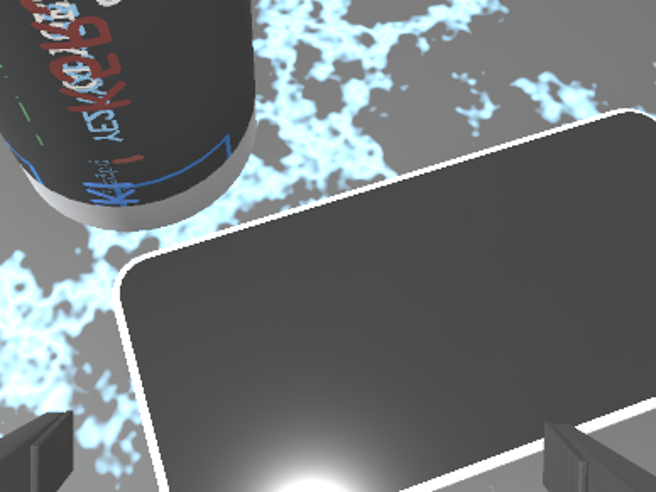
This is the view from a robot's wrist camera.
What depth would a depth sensor at the camera report for the phone located at (431, 330)? (Unit: centimetres) Answer: 18.7
Along the viewing direction, how far away is the surface at (154, 225)? (Unit: centimetres) Answer: 20.0
Along the viewing direction, how far away is the surface at (261, 100)? (Unit: centimetres) Answer: 21.8
Estimate depth: the surface at (633, 289). (Unit: centimetres) Answer: 19.3
Guess how far the surface at (352, 426) is from the lens. (Unit: centimetres) Answer: 17.7
